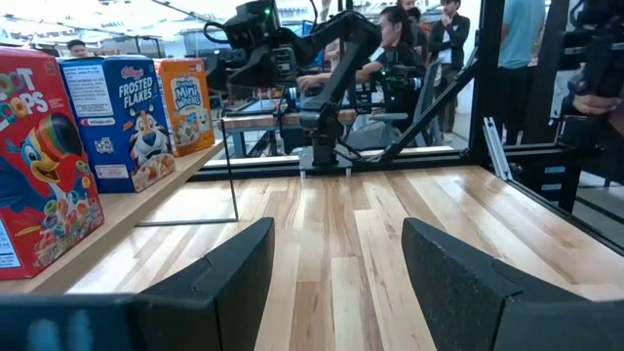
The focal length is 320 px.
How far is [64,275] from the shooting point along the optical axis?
0.189m

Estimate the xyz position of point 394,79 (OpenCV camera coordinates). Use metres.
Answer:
(0.459, -0.563, 1.799)

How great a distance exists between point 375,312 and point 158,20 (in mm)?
4298

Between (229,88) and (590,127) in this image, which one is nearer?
(229,88)

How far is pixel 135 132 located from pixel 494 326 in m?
0.319

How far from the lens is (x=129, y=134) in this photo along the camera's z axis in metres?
0.286

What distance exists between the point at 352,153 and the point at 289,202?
0.876ft

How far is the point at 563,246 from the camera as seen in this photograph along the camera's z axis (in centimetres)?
41.9

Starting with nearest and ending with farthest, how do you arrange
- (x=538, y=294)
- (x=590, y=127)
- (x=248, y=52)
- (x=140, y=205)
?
1. (x=538, y=294)
2. (x=140, y=205)
3. (x=248, y=52)
4. (x=590, y=127)

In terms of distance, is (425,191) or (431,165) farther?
(431,165)

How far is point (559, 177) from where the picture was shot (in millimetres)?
744

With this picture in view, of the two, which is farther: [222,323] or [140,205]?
[140,205]

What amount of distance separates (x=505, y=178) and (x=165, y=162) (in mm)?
641

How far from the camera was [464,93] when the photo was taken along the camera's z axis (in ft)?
2.407

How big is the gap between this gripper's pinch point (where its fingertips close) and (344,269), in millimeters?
314

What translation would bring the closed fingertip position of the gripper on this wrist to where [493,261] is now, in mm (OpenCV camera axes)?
(32, 0, -37)

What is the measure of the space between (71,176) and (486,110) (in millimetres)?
758

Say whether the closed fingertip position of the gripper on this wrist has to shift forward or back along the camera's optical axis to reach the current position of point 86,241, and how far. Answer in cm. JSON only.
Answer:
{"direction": "forward", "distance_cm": 10.5}

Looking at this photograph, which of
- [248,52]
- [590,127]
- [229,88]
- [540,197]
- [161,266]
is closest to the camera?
[161,266]

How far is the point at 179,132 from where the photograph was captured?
406mm

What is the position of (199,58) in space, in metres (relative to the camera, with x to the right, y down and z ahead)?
(-0.161, -0.167, 0.442)

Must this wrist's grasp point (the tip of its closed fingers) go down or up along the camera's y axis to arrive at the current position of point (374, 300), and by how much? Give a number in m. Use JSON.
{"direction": "down", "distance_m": 0.117}

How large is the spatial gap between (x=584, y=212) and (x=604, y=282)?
2660 mm

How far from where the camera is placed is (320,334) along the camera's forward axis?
12.18 inches

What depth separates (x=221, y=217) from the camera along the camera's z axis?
1.882 ft

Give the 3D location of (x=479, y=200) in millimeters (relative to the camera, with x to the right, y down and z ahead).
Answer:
(300, 40, 570)

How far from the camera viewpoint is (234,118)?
1.847 m
